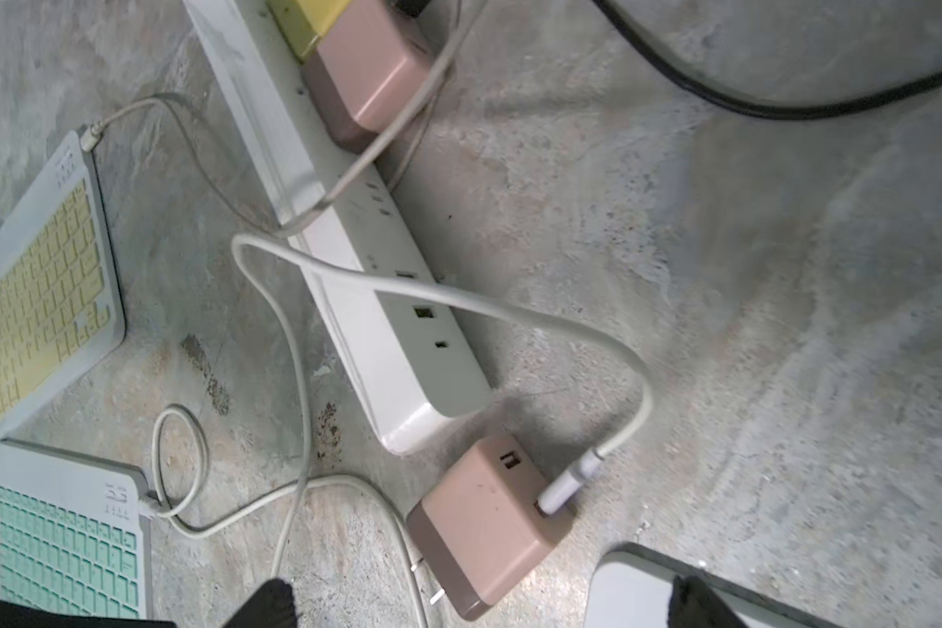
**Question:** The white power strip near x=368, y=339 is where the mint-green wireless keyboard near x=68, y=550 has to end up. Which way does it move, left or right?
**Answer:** Right

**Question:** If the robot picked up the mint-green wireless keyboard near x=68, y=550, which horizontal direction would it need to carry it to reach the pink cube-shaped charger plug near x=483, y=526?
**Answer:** Right

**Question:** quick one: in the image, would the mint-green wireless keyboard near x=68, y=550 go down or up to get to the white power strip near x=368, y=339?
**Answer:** Up

